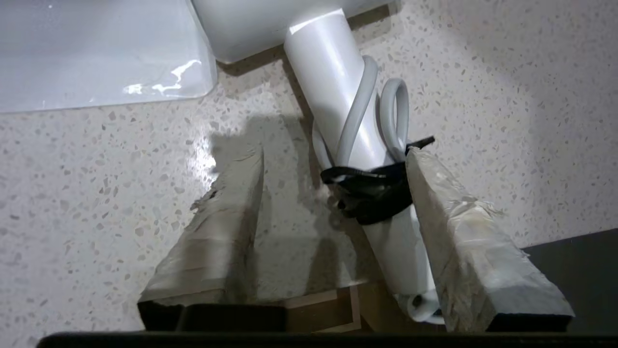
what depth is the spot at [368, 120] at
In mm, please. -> It's roughly 163 mm from the lens.
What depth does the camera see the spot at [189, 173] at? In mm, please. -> The depth is 190 mm.
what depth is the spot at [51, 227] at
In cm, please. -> It's 17.6 cm away.
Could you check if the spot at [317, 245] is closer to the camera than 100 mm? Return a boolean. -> false
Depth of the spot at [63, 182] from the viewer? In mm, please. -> I'd estimate 177 mm.
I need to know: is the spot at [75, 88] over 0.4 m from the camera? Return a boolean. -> false
